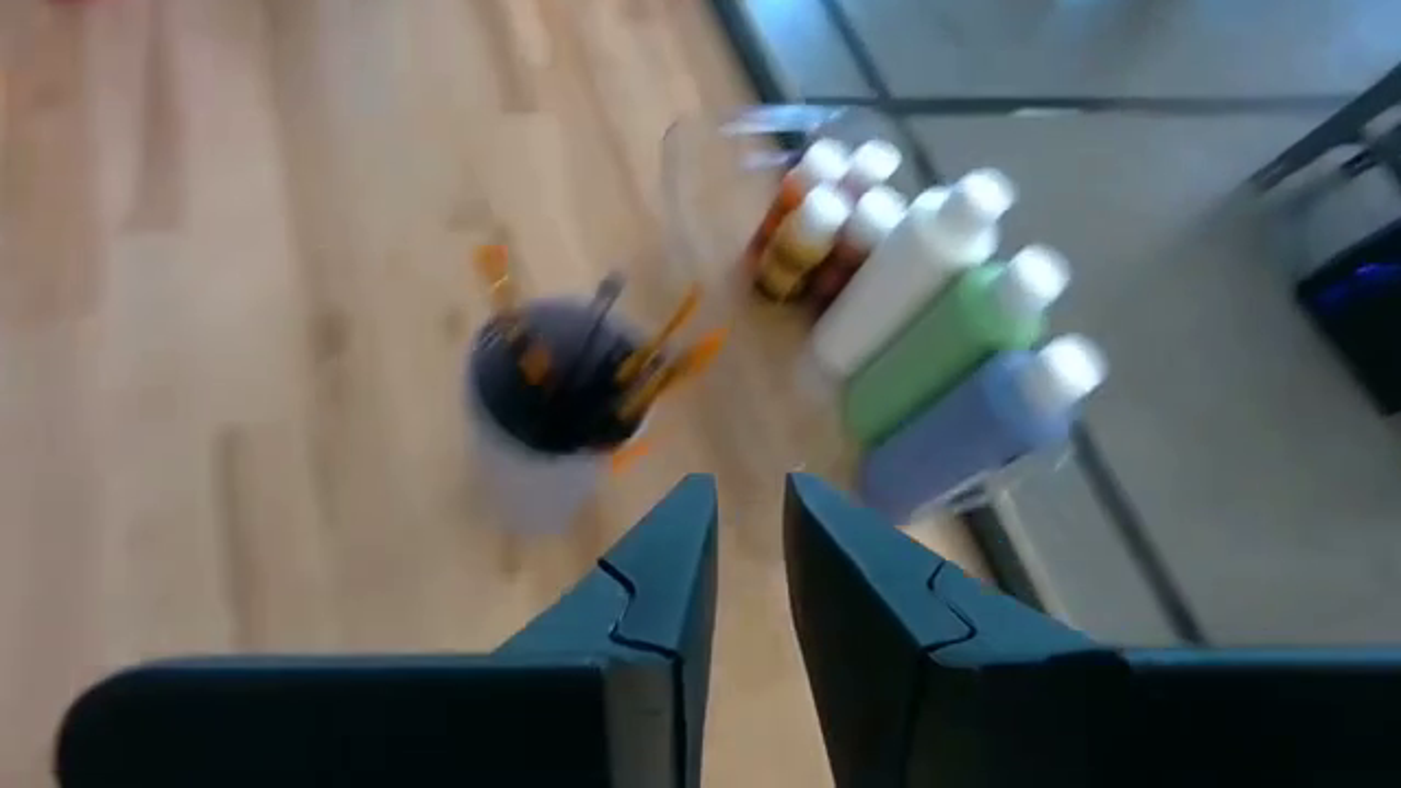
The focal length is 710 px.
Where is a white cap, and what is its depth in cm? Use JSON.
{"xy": [1029, 285], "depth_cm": 33.3}
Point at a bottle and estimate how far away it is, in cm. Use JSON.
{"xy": [1003, 416], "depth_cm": 33.0}
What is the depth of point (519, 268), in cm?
44.9
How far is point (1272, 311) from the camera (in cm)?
209.7
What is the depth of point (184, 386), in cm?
35.9
